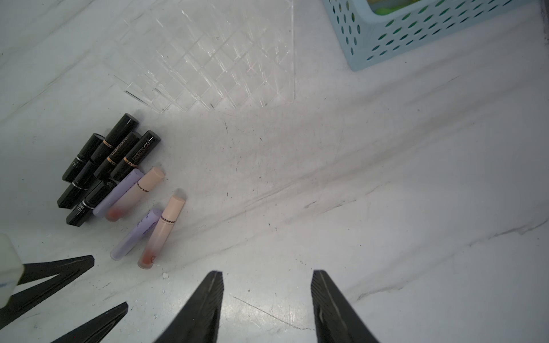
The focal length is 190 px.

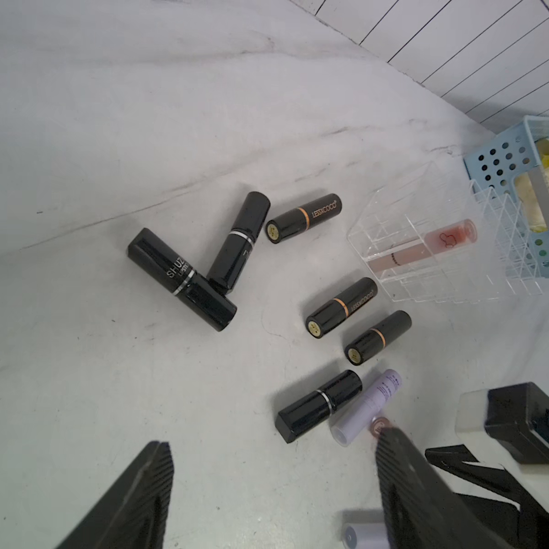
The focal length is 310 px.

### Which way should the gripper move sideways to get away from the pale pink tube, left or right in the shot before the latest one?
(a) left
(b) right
(b) right

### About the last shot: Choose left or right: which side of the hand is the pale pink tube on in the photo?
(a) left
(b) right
(b) right

